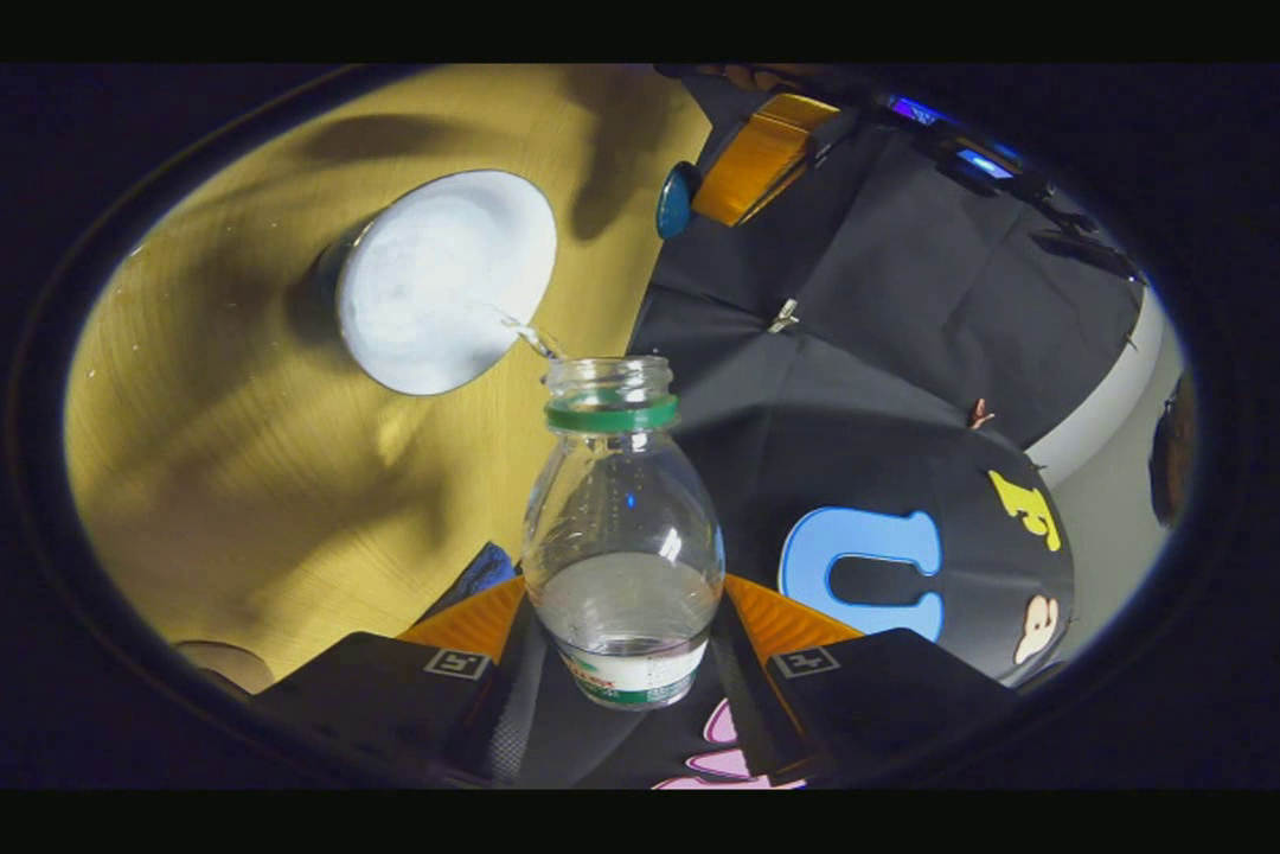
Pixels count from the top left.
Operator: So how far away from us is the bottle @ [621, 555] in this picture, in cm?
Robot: 8.9 centimeters
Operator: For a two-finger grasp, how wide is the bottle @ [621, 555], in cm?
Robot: 5.4 centimeters
